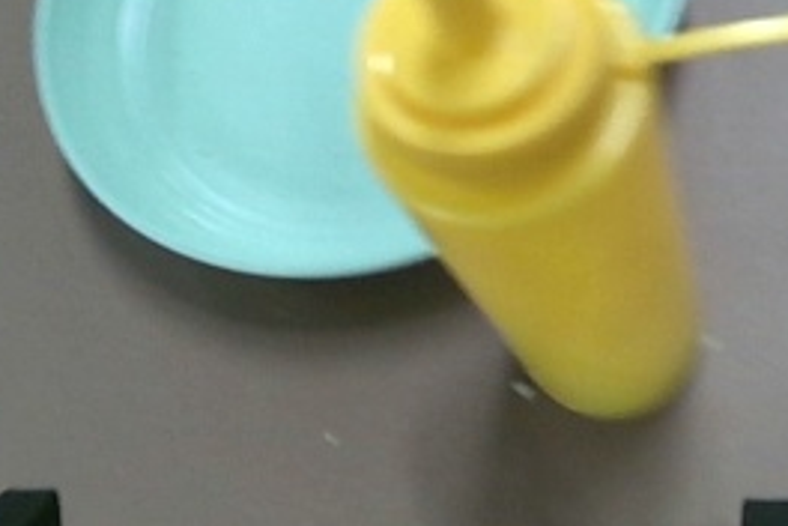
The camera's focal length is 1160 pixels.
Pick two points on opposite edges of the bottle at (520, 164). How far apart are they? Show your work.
Real size ≈ 4.3 cm
Edge pixels: (429, 233), (652, 67)
Size in the image = √((652 - 429)² + (233 - 67)²) = 278 px
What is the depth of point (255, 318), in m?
0.322
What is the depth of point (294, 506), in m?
0.295
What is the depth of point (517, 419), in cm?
29.3
